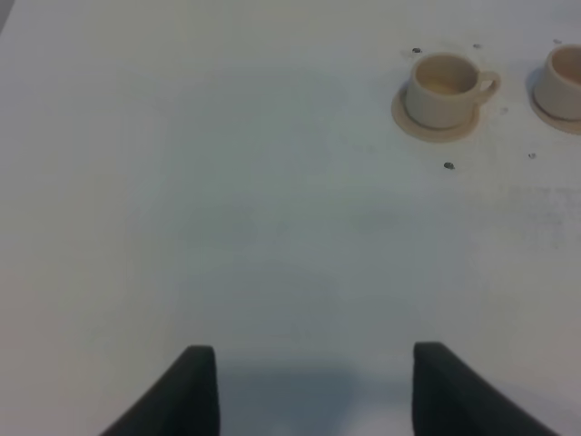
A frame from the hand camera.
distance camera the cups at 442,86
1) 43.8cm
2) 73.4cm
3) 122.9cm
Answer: 1
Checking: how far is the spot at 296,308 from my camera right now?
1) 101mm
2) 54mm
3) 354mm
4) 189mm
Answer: 3
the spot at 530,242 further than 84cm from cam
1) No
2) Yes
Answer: 1
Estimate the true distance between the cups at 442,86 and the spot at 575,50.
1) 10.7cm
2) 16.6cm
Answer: 1
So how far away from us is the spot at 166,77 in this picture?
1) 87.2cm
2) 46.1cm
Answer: 2
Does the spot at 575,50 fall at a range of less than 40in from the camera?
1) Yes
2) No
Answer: 1
